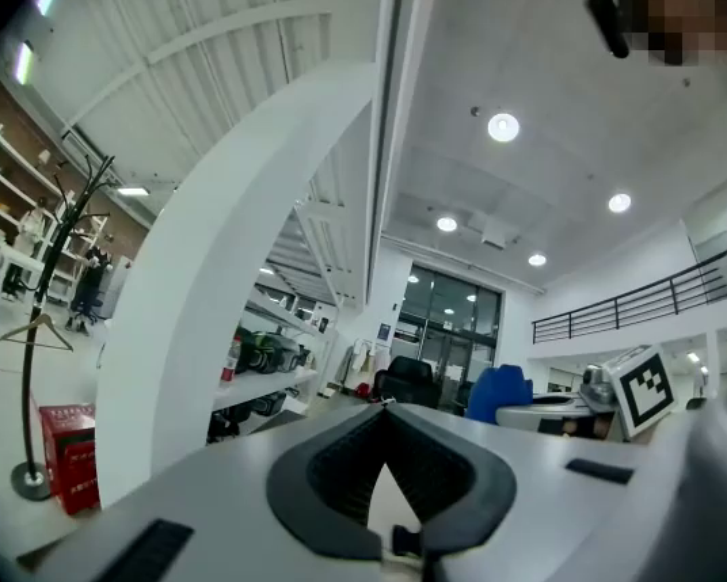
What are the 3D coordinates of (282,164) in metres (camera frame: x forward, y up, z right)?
(0.510, 0.352, -0.228)

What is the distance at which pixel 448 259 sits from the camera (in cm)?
623.8

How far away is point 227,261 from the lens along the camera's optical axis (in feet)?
1.402

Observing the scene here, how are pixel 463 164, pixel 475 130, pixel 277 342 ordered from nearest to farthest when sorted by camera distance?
1. pixel 277 342
2. pixel 475 130
3. pixel 463 164

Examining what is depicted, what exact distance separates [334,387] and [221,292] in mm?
5393

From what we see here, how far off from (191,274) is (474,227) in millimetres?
6163

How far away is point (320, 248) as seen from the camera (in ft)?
11.819

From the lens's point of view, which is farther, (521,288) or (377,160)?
(521,288)

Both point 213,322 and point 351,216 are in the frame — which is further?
point 351,216

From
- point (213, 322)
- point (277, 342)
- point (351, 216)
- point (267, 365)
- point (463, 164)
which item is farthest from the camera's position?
point (463, 164)

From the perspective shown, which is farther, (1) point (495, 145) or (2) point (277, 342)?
(1) point (495, 145)

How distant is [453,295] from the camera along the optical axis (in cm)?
629.4

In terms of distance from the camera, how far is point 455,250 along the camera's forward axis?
616.7cm

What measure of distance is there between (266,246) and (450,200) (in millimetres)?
5952

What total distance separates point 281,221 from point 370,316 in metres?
5.305

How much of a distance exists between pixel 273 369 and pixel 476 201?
236.59 inches

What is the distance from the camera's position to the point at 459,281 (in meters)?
6.449

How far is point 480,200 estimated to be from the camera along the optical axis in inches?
190.00

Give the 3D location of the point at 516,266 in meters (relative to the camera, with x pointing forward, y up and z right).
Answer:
(5.973, 0.919, 5.257)

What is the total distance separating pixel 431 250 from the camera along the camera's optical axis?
5.981 meters

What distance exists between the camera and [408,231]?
6.439 metres

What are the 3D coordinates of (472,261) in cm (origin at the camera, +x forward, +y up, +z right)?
(606.6, 101.1, 352.5)

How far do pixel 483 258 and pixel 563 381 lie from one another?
16.495ft
